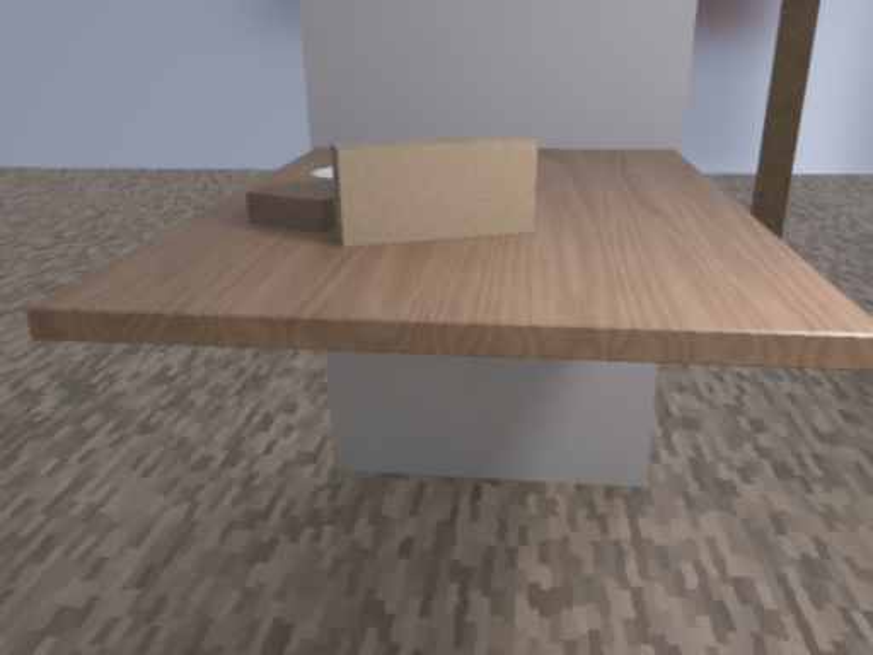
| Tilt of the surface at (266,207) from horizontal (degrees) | 90 |
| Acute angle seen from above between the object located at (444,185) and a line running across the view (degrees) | 14 |
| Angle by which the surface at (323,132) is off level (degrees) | 90 |
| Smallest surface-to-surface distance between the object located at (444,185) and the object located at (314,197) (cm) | 1.3 |
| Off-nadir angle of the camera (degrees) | 68 |
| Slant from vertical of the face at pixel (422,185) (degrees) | 0 |
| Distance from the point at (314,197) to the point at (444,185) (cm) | 15.6 |
